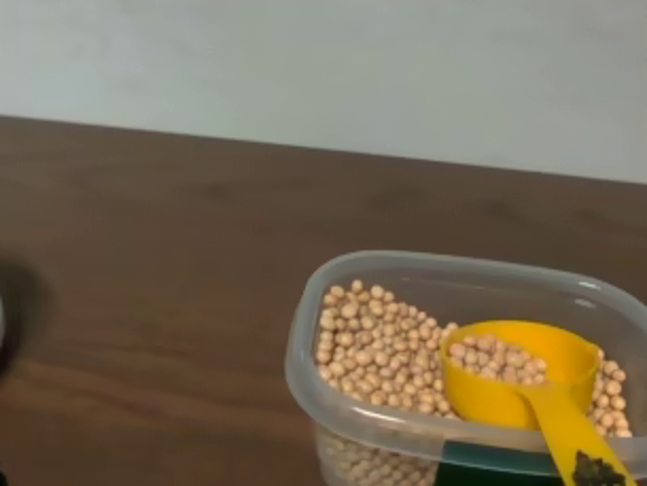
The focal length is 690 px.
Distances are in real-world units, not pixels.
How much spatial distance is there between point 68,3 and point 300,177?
246 mm

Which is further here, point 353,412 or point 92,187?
point 92,187

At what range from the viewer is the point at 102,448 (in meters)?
0.314

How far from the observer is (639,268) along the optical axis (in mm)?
488

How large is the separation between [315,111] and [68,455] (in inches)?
15.15

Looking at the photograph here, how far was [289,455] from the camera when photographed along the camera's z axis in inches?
12.54

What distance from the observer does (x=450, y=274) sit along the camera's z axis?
1.084ft

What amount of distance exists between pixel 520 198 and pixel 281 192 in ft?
0.656

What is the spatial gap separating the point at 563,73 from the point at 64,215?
0.414 metres

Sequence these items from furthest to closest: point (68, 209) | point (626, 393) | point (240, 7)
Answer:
point (240, 7)
point (68, 209)
point (626, 393)

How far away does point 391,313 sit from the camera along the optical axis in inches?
12.76

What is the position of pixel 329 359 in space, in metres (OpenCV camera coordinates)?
(0.003, 0.048, 0.283)

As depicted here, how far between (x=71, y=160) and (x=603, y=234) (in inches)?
16.96

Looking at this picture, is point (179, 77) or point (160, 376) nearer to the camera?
point (160, 376)

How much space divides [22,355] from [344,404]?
0.667 feet

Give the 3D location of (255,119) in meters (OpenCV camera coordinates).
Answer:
(-0.061, -0.110, 0.620)

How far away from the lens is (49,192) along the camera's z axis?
0.519 metres

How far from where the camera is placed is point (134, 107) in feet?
2.045

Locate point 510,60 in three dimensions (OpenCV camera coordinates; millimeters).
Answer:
(157, -153, 575)

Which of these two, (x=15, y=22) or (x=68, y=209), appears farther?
(x=15, y=22)

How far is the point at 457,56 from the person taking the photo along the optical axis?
22.71 inches

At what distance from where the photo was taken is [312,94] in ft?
1.982

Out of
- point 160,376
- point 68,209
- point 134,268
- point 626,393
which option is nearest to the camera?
point 626,393
